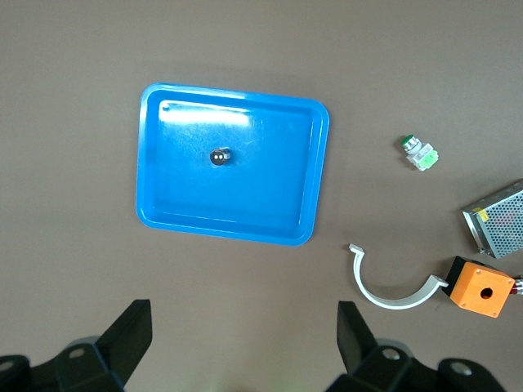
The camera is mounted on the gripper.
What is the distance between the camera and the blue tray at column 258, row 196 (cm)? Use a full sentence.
From where the picture was taken, the blue tray is about 61 centimetres away.
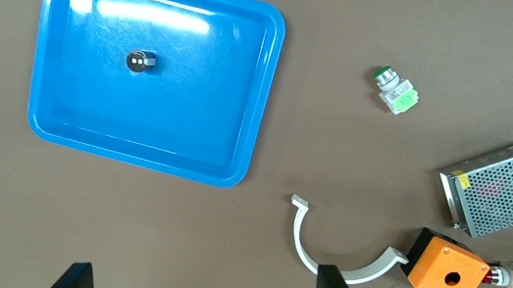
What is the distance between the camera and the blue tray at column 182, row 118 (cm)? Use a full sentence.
From where the picture was taken, the blue tray is about 57 centimetres away.
